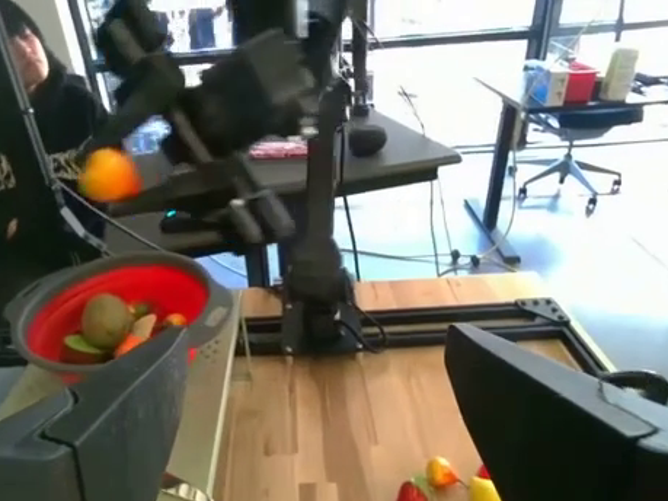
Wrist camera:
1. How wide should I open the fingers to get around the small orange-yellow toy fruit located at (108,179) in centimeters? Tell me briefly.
Something like 3.2 cm.
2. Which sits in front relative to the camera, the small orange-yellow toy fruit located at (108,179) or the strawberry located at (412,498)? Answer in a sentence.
I'd say the small orange-yellow toy fruit.
